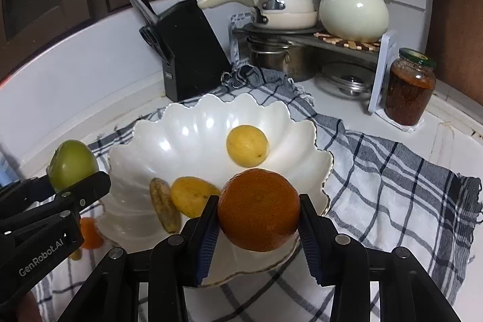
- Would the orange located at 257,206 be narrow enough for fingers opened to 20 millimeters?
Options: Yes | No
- No
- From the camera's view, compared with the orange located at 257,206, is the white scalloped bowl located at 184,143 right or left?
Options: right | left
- left
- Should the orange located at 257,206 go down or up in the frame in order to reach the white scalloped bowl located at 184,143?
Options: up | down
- up
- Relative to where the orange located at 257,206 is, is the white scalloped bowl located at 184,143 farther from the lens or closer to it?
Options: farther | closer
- farther
